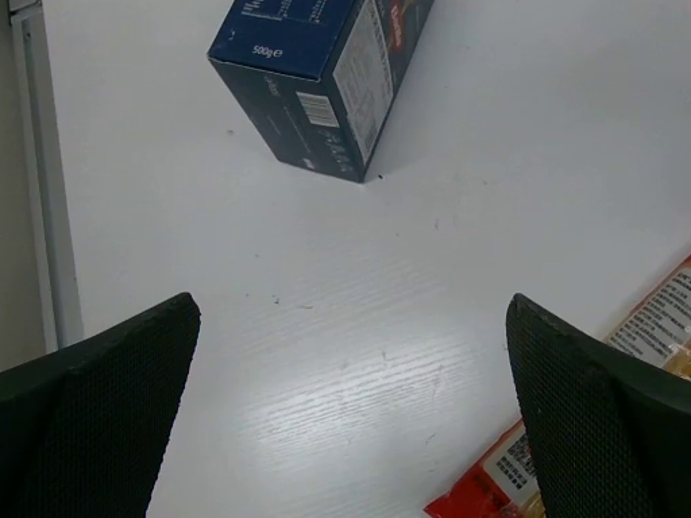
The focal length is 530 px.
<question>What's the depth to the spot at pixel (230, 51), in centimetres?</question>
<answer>31.0 cm</answer>
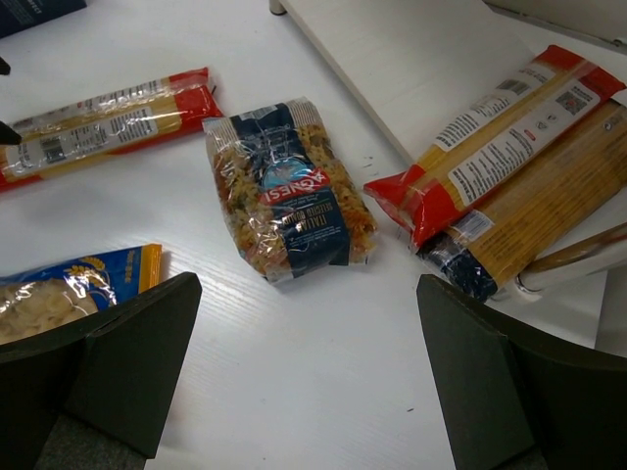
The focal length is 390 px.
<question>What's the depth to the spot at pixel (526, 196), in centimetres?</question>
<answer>34.1 cm</answer>
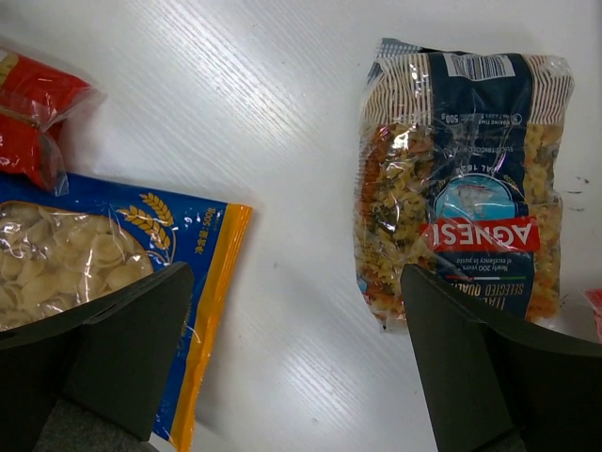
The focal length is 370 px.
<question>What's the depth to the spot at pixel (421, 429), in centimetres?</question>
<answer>31.4 cm</answer>
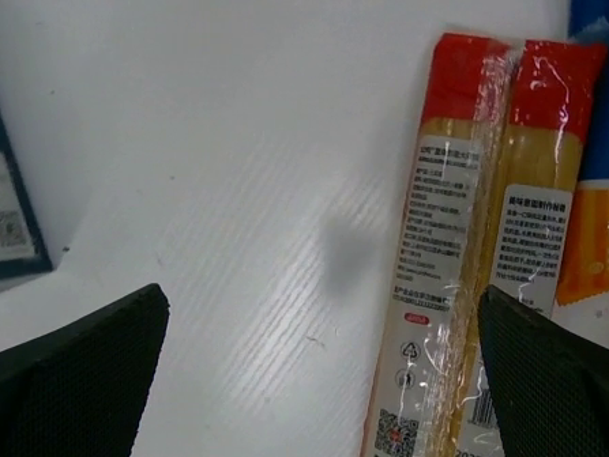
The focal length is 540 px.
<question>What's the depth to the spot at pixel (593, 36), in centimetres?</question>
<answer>25.7 cm</answer>
